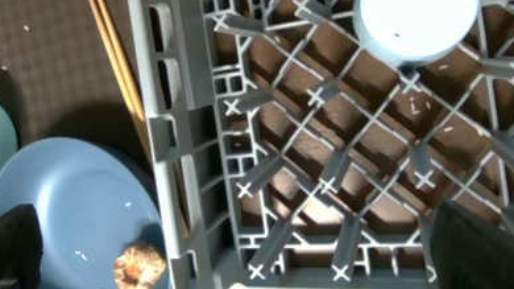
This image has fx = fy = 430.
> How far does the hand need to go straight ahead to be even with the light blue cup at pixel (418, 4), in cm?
14
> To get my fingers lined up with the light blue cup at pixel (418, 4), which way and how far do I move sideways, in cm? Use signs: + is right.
+9
